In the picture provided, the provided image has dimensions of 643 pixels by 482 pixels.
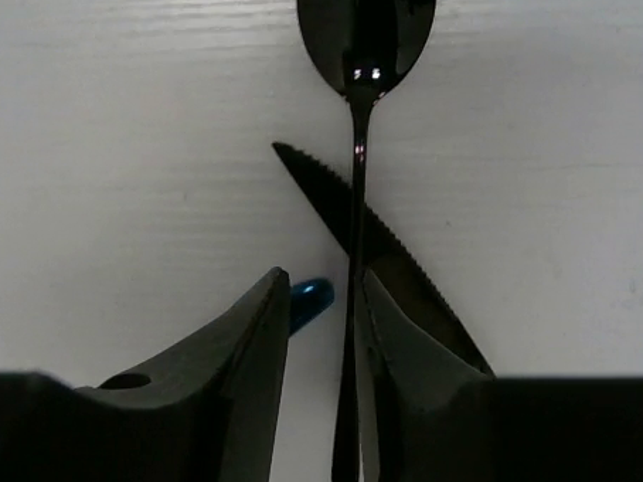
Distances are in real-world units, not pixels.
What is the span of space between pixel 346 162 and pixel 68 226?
97 millimetres

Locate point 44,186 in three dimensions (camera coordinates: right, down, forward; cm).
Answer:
(-9.2, -1.8, 18.7)

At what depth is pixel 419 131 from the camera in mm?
177

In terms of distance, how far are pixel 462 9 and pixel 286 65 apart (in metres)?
0.056

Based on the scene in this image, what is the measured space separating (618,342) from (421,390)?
0.166m

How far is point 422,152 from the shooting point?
180 millimetres

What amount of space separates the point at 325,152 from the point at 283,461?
5.00 inches

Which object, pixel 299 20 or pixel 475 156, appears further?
pixel 475 156

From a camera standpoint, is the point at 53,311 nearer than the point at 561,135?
No

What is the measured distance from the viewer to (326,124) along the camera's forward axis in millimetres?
177

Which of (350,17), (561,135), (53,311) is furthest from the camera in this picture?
(53,311)

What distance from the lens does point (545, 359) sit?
8.14 inches

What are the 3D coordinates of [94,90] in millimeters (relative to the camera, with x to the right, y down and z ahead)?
(-71, -47, 175)

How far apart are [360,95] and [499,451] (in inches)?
5.56

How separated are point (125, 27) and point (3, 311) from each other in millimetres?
112

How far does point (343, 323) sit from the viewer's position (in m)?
0.203

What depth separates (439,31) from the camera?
16.6cm

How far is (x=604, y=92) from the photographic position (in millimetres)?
171

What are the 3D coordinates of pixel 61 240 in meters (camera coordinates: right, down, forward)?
(-0.089, 0.000, 0.194)

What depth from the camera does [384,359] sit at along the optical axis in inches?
3.40

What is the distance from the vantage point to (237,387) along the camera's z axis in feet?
0.286

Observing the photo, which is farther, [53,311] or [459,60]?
[53,311]

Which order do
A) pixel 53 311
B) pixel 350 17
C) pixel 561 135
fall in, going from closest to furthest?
pixel 350 17 → pixel 561 135 → pixel 53 311
